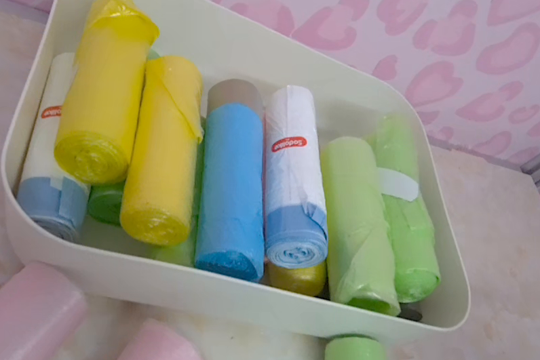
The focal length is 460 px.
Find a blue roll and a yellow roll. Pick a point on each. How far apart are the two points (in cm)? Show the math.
Blue roll: at (232, 245), depth: about 28.2 cm
Yellow roll: at (101, 106), depth: about 28.4 cm
Gap across the image: about 11.5 cm
Depth gap = 28.4 - 28.2 = 0.2 cm
Straight-line distance = sqrt(gap across the image^2 + depth gap^2) = sqrt(11.5^2 + 0.2^2) = 11.5 cm
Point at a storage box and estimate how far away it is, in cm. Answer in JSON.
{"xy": [232, 47], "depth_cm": 43.7}
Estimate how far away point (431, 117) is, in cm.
62.5
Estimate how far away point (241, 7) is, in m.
0.461
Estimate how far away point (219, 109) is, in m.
0.345
